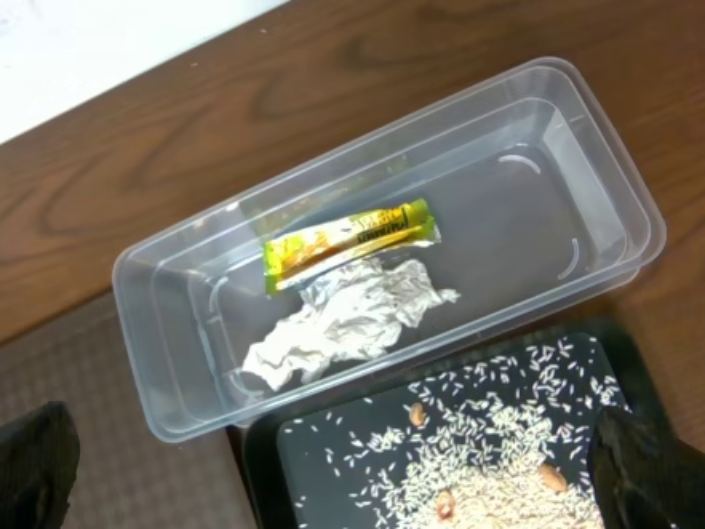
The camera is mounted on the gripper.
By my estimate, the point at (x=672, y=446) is 0.077 m from the camera.
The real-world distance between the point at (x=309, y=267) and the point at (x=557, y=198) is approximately 0.188 m.
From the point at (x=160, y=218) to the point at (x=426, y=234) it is 0.241 m.
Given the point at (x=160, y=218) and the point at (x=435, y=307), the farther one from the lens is the point at (x=160, y=218).
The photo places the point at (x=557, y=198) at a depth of 0.382 m.
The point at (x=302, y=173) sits 0.375 m from the camera.
